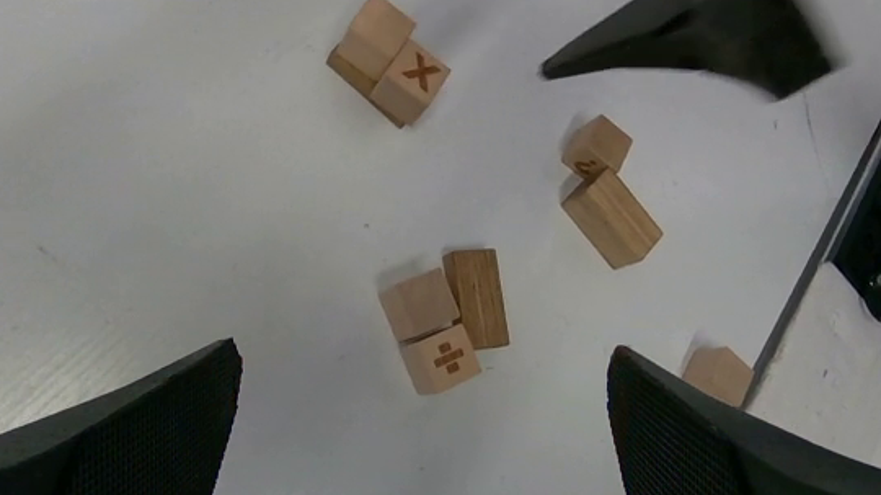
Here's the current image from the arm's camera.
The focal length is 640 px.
Input: A guess about which side of the small cube at pixel 596,146 the plain cube at pixel 418,306 is on turned out correct. Which side was guessed, right or left?
Options: left | right
Output: left
Input: To shove the small cube at pixel 596,146 toward the middle of the image, which side of it do you press on, right or left?
Options: left | right
Output: right
Input: Going from the top of the image toward the bottom, which do you get to later: the small cube at pixel 596,146 or the division sign?
Options: the division sign | the small cube
Output: the division sign
